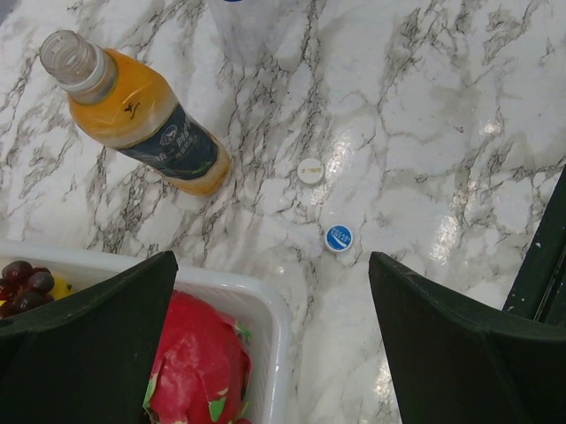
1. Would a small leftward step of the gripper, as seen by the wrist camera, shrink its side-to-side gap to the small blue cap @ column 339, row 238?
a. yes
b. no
b
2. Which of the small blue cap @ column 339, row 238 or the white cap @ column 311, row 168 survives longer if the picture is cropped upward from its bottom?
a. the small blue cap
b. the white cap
b
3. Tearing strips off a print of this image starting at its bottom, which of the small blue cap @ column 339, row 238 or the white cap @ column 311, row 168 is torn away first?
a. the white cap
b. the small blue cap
b
